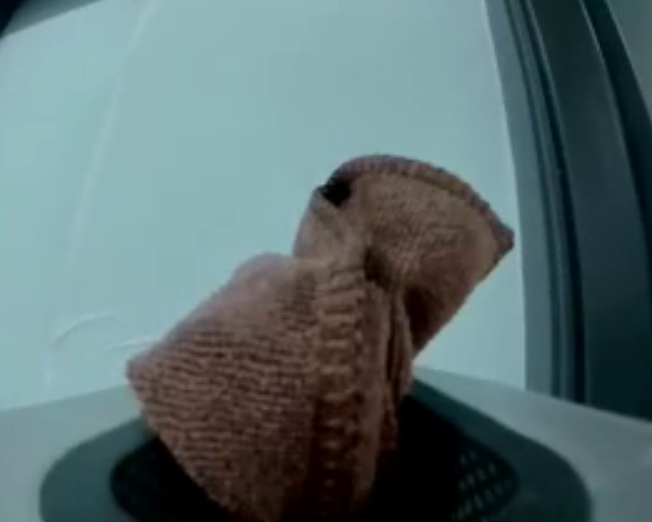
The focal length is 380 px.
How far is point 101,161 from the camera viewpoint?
0.350 m

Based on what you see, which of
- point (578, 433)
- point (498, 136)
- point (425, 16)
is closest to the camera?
point (578, 433)

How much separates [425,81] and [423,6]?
0.093m

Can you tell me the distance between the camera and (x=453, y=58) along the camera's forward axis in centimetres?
28.5

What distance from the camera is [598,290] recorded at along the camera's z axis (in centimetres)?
15.7

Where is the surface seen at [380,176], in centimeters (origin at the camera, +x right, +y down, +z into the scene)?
(1.4, -2.1, 9.3)

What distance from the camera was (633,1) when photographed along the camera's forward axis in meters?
0.163

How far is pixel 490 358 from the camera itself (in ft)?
0.791

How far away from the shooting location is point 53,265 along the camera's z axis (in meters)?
0.335

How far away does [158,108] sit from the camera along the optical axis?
0.347 meters

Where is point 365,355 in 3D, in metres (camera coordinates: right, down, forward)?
(0.007, 0.017, 0.067)

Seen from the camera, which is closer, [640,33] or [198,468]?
[198,468]

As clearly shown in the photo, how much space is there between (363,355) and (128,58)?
1.543 feet

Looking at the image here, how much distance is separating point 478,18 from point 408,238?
317 millimetres

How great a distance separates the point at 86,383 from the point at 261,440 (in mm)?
319

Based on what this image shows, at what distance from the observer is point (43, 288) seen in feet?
1.091

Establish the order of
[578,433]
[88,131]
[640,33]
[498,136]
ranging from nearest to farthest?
1. [578,433]
2. [640,33]
3. [498,136]
4. [88,131]

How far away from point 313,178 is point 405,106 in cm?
9.7

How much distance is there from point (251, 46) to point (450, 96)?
0.208m

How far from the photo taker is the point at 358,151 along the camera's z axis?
28.9 centimetres

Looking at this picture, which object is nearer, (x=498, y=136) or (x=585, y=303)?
(x=585, y=303)

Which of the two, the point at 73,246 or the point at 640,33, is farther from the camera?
the point at 73,246

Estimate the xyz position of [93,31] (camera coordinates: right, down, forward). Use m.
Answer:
(-0.329, -0.304, 0.409)
